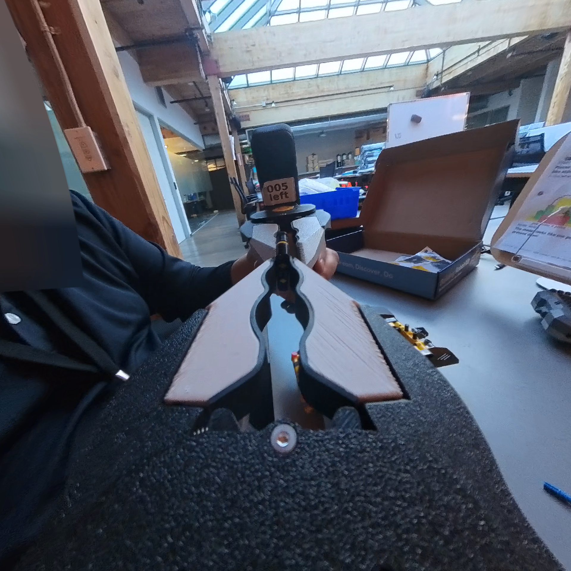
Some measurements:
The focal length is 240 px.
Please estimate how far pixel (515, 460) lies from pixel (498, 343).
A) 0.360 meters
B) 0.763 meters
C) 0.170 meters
C)

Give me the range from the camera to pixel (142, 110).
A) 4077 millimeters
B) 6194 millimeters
A)

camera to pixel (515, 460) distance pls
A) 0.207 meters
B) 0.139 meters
A)

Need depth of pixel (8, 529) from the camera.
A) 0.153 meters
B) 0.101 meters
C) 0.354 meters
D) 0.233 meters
A)

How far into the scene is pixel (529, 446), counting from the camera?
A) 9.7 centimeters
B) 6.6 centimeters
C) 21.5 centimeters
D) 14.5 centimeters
C)

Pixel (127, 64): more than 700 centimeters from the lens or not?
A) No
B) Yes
A)

